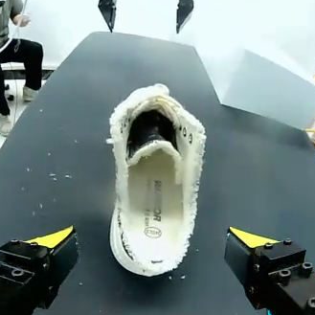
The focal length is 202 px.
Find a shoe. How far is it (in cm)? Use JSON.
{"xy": [155, 173], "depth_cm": 23.4}
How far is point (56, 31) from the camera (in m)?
1.315
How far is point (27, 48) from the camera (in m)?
1.000
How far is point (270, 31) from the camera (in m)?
1.174
